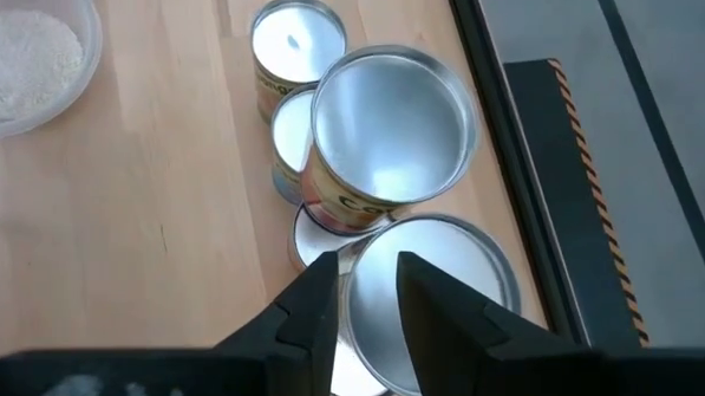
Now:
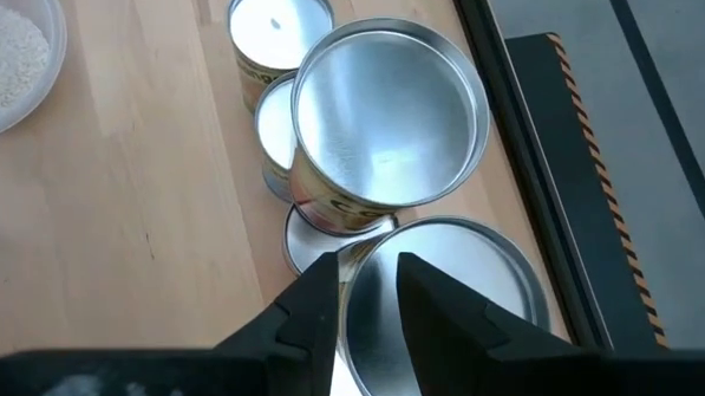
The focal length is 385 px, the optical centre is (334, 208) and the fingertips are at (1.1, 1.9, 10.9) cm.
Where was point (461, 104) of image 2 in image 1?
[454, 118]
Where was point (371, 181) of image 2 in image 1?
[374, 182]
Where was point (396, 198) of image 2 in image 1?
[394, 195]
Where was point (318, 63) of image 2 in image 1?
[332, 79]
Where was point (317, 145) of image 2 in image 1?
[329, 148]
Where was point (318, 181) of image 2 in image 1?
[329, 179]
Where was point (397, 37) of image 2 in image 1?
[402, 61]
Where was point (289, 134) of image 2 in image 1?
[305, 137]
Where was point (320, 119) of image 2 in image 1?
[330, 129]
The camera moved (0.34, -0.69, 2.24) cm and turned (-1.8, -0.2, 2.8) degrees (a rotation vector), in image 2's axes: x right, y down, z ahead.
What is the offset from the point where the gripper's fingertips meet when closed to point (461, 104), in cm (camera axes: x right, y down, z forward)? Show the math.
In image 1: (454, 118)
Lens distortion: small
Without the rotation = (454, 118) rotated by (1.8, 0.2, -2.8) degrees = (452, 99)
Shift in x = 452 - 461 = -9 px, too small to triangulate
Depth by eye ≈ 12.8 cm
Right of the camera = (x - centre x) * depth / focal length = (461 - 334) * 12.8 / 385 = 4.2 cm
Down from the camera = (y - centre y) * depth / focal length = (104 - 208) * 12.8 / 385 = -3.5 cm
Offset = (right, down, depth) - fingertips = (4.2, -3.5, 12.8) - (1.1, 1.9, 10.9) = (3.1, -5.4, 1.9) cm
Between the fingers? no
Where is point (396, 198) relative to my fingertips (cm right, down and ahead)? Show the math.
In image 1: (394, 195)
Lens distortion: small
Without the rotation = (394, 195) rotated by (1.8, 0.2, -2.8) degrees = (394, 180)
Shift in y = 180 - 198 = -18 px
Pixels from centre = 180 - 208 = -28 px
Depth = (focal length * move down - pixels from centre * move ahead) / shift = (385 * (-0.69) - (-28) * 2.24) / (-18) = (-265.65 - (-62.72)) / (-18) = -202.93 / (-18) = 11.3 cm
Right of the camera = (x - centre x) * depth / focal length = (396 - 334) * 11.3 / 385 = 1.8 cm
Down from the camera = (y - centre y) * depth / focal length = (198 - 208) * 11.3 / 385 = -0.3 cm
Offset = (right, down, depth) - fingertips = (1.8, -0.3, 11.3) - (1.1, 1.9, 10.9) = (0.7, -2.2, 0.4) cm
Between the fingers? no
